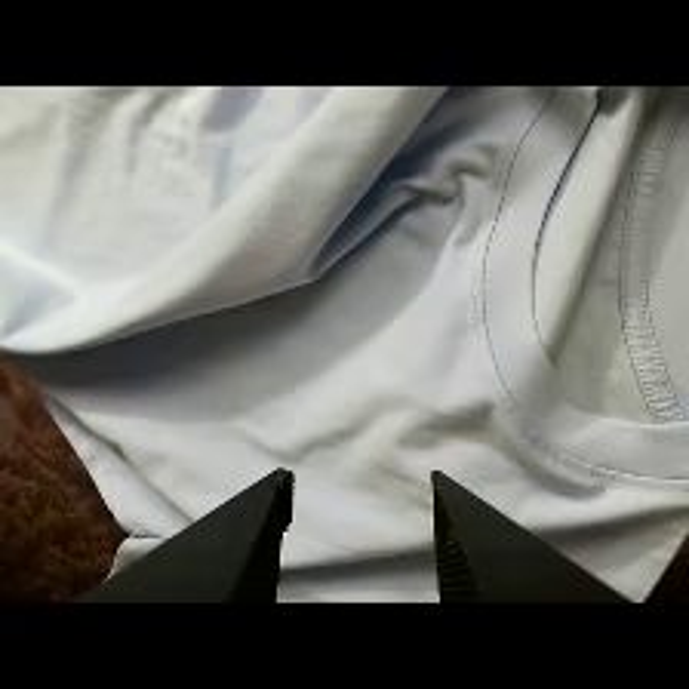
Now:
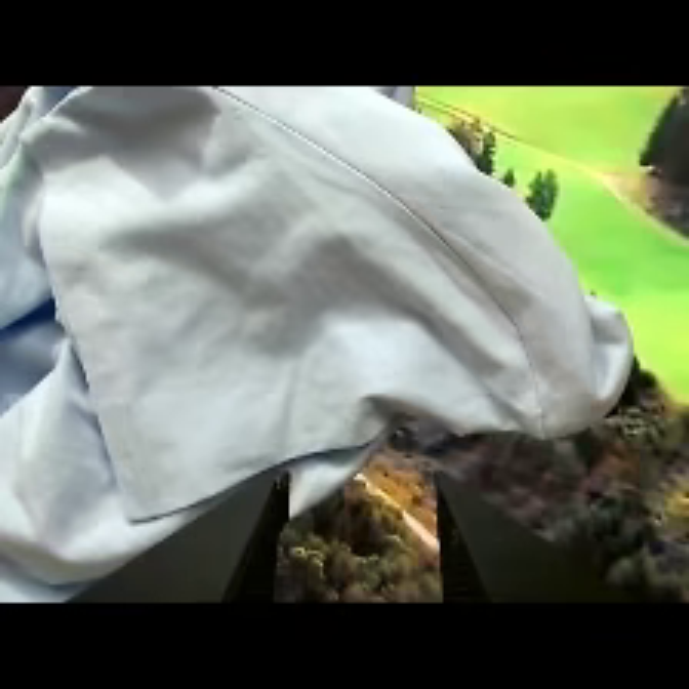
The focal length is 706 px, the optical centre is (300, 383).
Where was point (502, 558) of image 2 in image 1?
on the gripper
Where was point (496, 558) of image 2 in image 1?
on the gripper
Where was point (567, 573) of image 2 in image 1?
on the gripper
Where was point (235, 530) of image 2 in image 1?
on the gripper
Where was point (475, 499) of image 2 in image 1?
on the gripper
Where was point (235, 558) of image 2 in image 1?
on the gripper
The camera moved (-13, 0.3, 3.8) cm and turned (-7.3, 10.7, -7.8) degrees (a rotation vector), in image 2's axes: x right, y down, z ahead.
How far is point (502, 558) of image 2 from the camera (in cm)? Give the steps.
Same point in image 1: it moves with the camera, so can't triangulate
Estimated depth: about 11.8 cm
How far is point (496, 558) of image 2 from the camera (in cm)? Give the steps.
Same point in image 1: it moves with the camera, so can't triangulate
Estimated depth: about 11.8 cm
